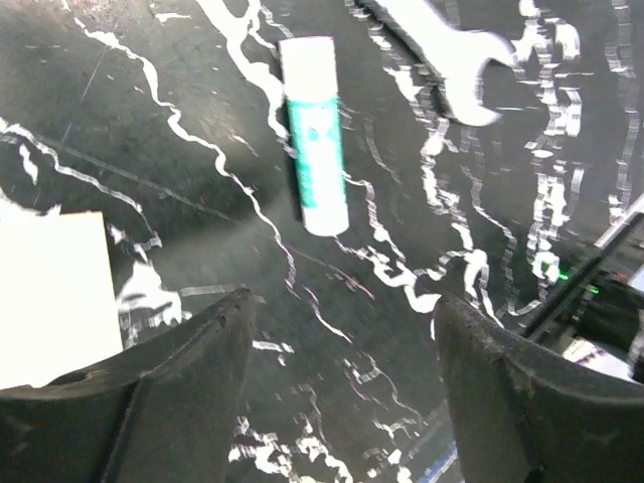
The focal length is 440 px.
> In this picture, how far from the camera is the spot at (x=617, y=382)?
2.7 inches
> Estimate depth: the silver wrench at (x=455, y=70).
8.5 inches
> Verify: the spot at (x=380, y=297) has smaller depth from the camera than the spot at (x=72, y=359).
nope
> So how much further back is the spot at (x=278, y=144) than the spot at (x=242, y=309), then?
2.3 inches
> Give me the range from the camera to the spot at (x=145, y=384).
2.9 inches
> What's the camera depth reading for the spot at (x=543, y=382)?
2.7 inches
